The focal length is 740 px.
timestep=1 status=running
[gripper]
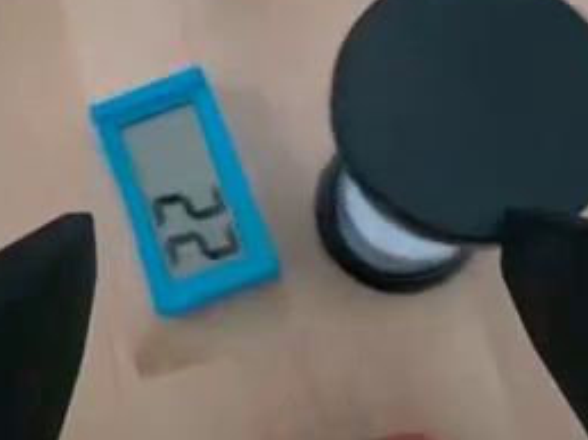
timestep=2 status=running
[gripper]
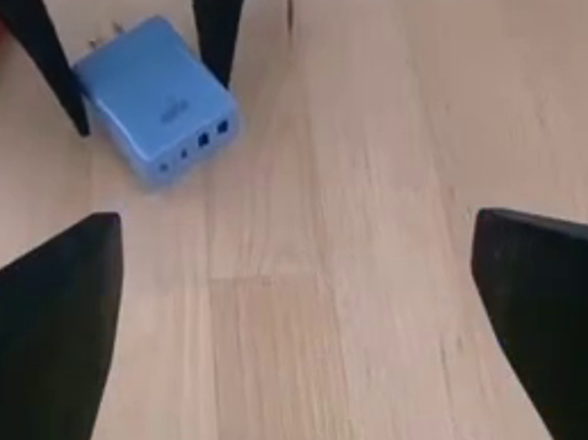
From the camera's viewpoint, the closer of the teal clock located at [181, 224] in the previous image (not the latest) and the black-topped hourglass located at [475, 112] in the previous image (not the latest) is the black-topped hourglass.
